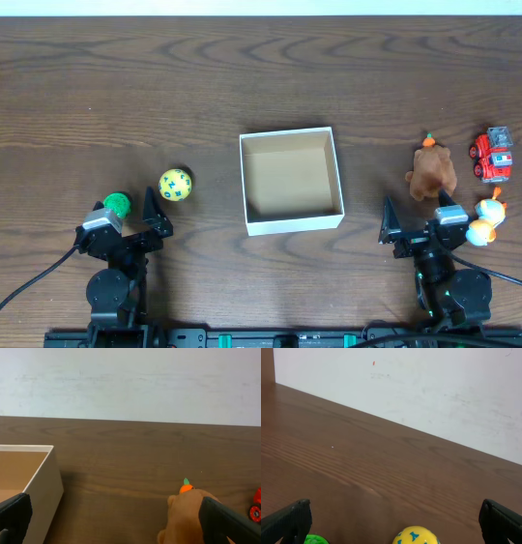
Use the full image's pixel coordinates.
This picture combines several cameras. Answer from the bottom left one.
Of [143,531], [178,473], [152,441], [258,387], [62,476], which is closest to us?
[143,531]

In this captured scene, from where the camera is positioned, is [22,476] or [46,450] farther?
[22,476]

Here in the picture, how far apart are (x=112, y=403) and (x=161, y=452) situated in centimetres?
24.8

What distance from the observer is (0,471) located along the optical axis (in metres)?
0.28

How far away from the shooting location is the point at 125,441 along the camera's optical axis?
0.49 metres

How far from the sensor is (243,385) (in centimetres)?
53.7

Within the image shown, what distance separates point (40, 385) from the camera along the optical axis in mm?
568

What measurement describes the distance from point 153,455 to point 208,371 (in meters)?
0.30

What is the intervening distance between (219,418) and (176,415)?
134 mm

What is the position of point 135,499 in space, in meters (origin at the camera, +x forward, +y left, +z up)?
(0.316, -0.008, -0.095)

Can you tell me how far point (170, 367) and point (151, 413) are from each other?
14.8 cm

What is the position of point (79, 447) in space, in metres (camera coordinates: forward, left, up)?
(0.457, 0.135, -0.004)

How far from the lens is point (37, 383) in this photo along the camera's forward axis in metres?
0.57

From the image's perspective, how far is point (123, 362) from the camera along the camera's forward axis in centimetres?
52.1

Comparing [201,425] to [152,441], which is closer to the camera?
[152,441]

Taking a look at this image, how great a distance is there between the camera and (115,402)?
58.4 cm

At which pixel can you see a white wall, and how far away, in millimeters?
[114, 380], 549 millimeters

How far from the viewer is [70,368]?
1.761ft
